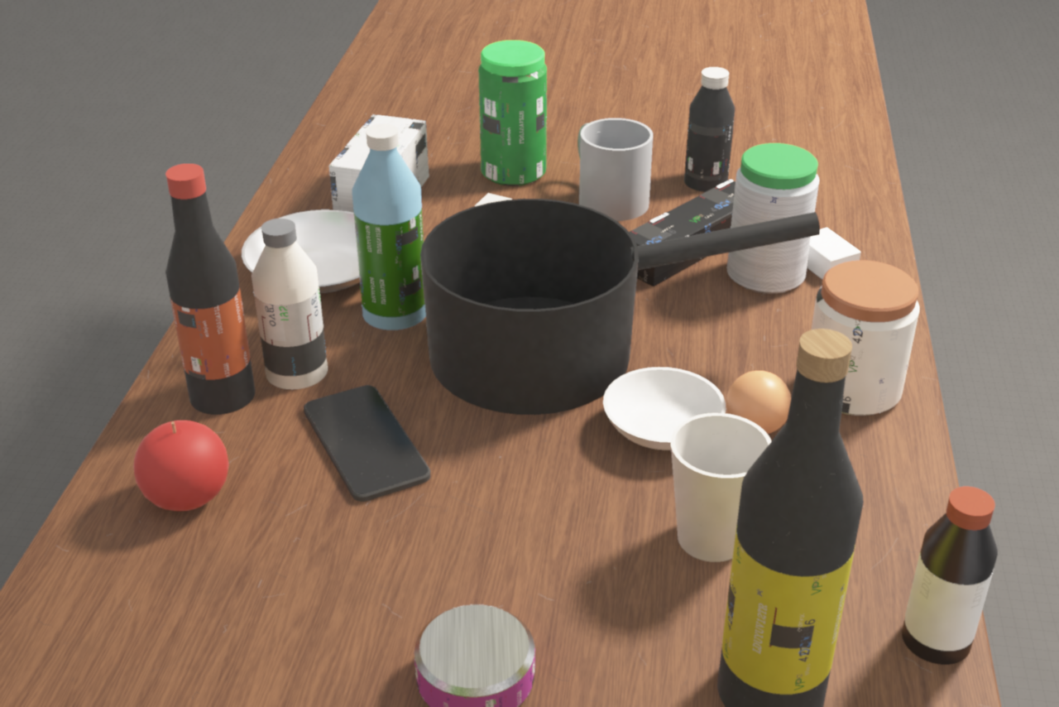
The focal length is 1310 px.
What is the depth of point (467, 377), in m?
1.190
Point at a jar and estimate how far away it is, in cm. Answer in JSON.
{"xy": [768, 197], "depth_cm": 129.0}
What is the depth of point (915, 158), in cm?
331.0
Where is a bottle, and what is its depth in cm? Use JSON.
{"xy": [389, 234], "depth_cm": 124.2}
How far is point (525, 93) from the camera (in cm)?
147.8
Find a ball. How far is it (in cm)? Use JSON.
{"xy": [759, 400], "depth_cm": 113.4}
